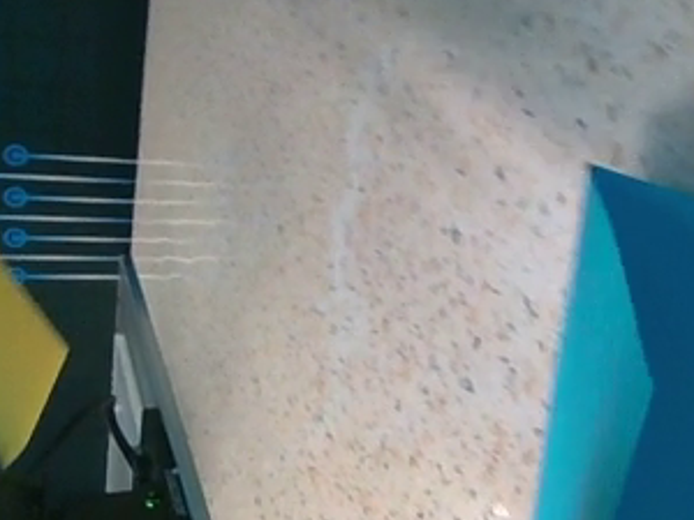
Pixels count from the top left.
Depth to pixel [408, 49], please. Answer in mm.
=> 261
Depth to pixel [304, 273], please. Answer in mm.
=> 351
Depth to pixel [373, 248], please. Answer in mm.
=> 285
Depth to pixel [176, 204], please. Answer in mm.
=> 592
Depth to pixel [75, 223], please. Answer in mm.
=> 818
Depth to pixel [292, 234], please. Answer in mm.
=> 364
i need the depth for pixel [54, 324]
Answer in mm.
=> 853
What's the distance between pixel [408, 49] and pixel [176, 204]? Answer in mm.
=> 354
